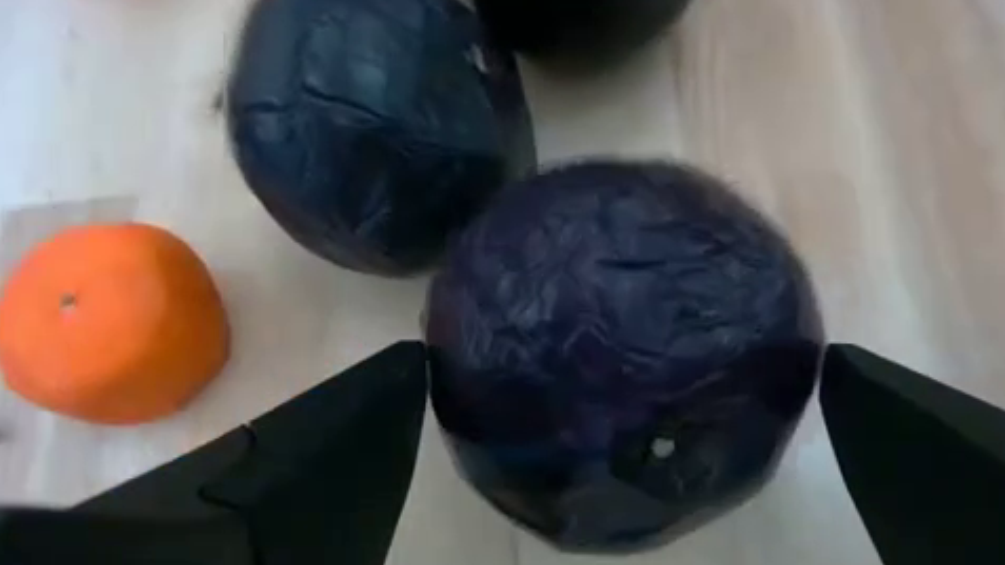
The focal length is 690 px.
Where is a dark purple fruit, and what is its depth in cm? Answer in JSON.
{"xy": [624, 323], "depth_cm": 9.1}
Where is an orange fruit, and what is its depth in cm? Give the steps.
Pixel: (108, 313)
Opposite edges: (110, 224), (110, 422)
Apparent span = 422 − 224 = 198 px
Actual span ≈ 4.0 cm
Depth = focal length × actual span ÷ apparent span = 690 × 4.0 ÷ 198 = 13.9 cm
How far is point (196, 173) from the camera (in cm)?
17.5
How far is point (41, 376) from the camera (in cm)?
12.9
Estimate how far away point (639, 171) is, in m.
0.101
